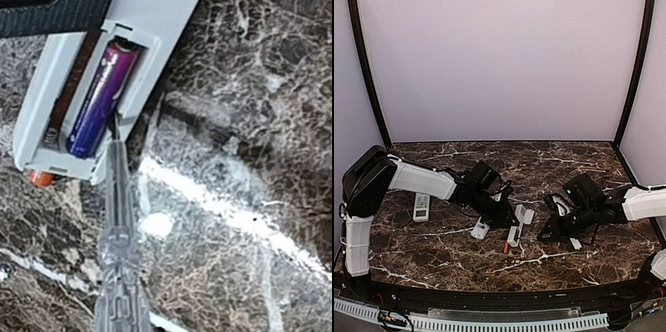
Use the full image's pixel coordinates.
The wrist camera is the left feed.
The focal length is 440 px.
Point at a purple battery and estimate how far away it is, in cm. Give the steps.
Pixel: (104, 96)
Endpoints: (76, 155), (128, 41)
Size in the image = √((128 - 76)² + (155 - 41)²) = 125 px
Real size ≈ 4.2 cm
Depth = focal length × real size / size in the image = 440 × 4.2 / 125 = 14.8 cm
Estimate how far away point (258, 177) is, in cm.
13.3
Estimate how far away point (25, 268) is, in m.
0.219
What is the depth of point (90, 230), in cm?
18.4
